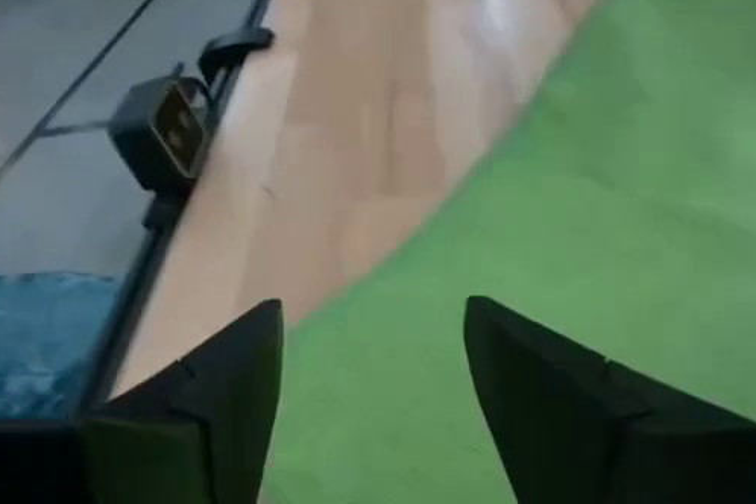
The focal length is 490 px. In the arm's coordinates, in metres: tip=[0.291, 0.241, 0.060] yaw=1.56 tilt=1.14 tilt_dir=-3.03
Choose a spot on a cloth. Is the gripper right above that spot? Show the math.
Cloth: at (567, 185)
Going straight down, the gripper lands at: (414, 445)
Error right in the picture ≈ 0.082 m
Error up in the picture ≈ 0.110 m
Picture right, in the arm's axes = (cos(yaw), sin(yaw)) = (cos(1.56), sin(1.56)) = (0.011, 1.000)
Picture up, in the arm's axes = (-sin(yaw), cos(yaw)) = (-1.000, 0.011)
Move = error right * picture right + error up * picture up = 0.082 * (0.011, 1.000) + 0.110 * (-1.000, 0.011) = (-0.109, 0.083) m
New position = tip + move = (0.291, 0.241) + (-0.109, 0.083) = (0.182, 0.324) m
Length of the move = sqrt((-0.109)^2 + 0.083^2) = 0.137 m
Lined up (within 0.02 m)? 0.137 >= 0.02, so no
